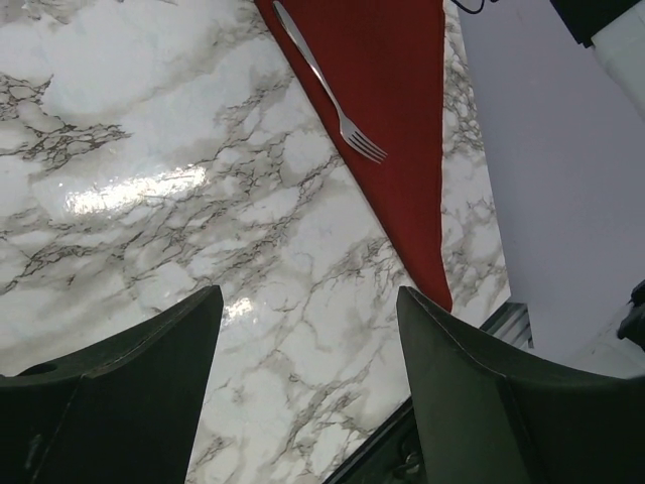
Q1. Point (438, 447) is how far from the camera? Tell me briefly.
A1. Point (438, 447) appears at a camera distance of 0.101 m.

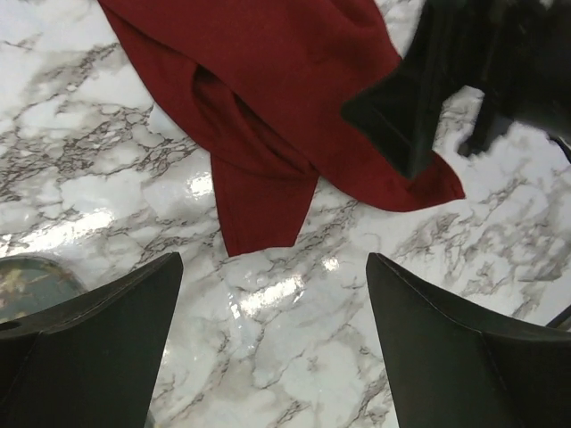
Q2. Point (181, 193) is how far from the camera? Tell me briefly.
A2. Point (181, 193) appears at a camera distance of 0.299 m.

